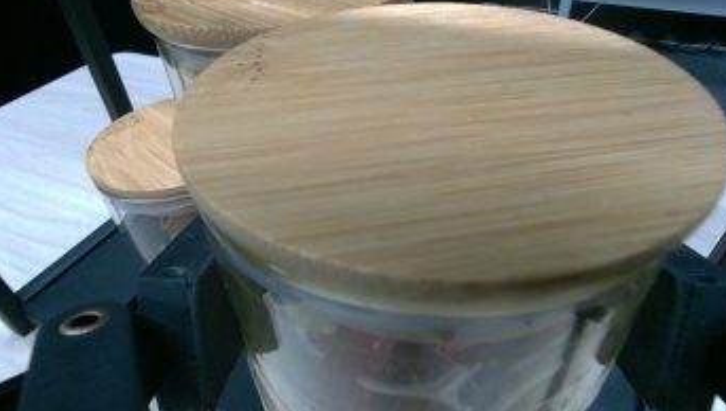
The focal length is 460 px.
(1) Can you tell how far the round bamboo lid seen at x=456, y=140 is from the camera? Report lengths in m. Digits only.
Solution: 0.055
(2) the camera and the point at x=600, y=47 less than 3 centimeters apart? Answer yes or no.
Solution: no
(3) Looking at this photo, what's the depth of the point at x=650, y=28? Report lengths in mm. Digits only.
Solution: 1813
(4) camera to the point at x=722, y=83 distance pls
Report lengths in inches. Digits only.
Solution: 64.1
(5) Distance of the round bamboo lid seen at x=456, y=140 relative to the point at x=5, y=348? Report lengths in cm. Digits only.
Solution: 27.9
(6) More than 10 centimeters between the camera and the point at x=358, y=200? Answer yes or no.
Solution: no
